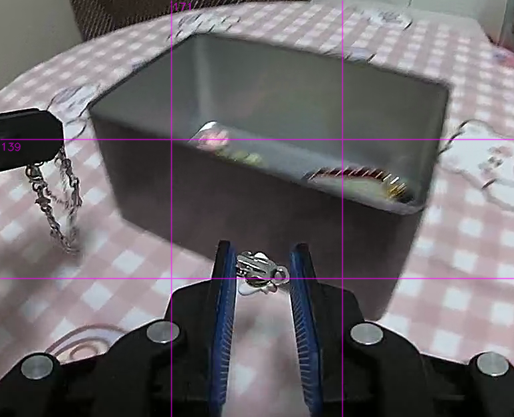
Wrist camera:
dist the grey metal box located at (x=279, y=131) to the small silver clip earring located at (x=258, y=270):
5.1 inches.
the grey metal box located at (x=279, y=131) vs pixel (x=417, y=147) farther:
The grey metal box located at (x=279, y=131).
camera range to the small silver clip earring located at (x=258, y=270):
5.1 inches.
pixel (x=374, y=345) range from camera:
3.1 inches.
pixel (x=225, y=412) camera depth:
5.6 inches.
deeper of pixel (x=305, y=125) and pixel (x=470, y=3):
Pixel (x=470, y=3).
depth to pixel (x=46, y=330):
6.4 inches.
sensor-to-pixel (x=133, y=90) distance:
7.4 inches.
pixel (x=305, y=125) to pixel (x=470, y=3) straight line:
56.4 inches.
